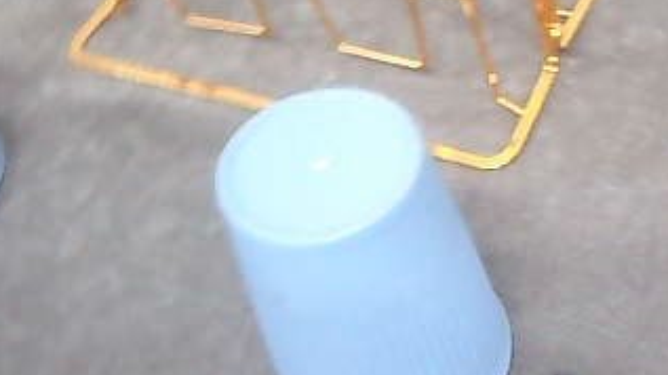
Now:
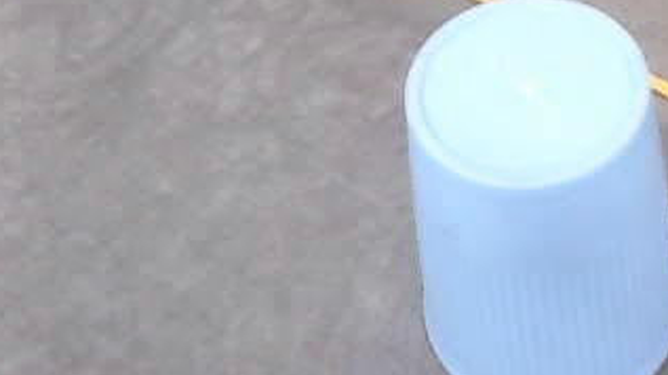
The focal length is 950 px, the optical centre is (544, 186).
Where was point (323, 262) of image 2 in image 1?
[180, 370]
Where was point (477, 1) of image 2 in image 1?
hidden
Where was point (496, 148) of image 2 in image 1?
[299, 215]
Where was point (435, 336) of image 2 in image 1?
out of view
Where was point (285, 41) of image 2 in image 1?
[115, 183]
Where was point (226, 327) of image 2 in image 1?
out of view
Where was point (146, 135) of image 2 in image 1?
out of view
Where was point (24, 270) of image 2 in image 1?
out of view
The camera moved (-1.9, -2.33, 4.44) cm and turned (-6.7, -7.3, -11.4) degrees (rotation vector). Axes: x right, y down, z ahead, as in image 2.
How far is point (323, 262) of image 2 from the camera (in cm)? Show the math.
Same point in image 1: (180, 370)
Lens distortion: small
With the camera's turn undone = (180, 370) rotated by (6.7, 7.3, 11.4) degrees = (299, 193)
Shift in y = 193 - 262 = -69 px
Pixels from centre = 193 - 186 = 7 px
Depth = (focal length * move down - pixels from centre * move ahead) / shift = (950 * (-2.33) - 7 * 4.44) / (-69) = (-2213.5 - 31.08) / (-69) = -2244.58 / (-69) = 32.5 cm
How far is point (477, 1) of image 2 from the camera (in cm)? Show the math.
Same point in image 1: hidden, so can't triangulate
Estimated depth ≈ 37.7 cm
